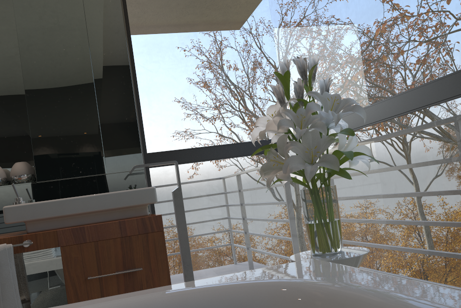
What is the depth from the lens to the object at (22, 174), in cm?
262.9
